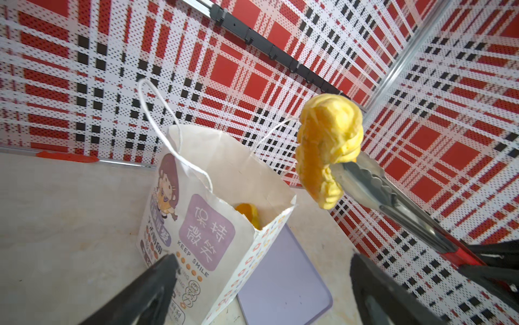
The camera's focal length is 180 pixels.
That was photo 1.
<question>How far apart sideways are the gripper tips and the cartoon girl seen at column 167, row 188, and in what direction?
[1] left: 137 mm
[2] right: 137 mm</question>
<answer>1</answer>
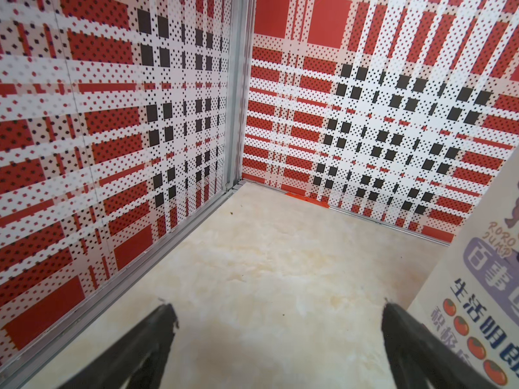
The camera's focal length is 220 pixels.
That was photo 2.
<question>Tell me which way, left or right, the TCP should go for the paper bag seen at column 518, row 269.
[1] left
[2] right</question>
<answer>2</answer>
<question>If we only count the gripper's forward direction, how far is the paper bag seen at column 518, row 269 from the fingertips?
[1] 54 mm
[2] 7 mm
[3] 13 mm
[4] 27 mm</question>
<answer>1</answer>
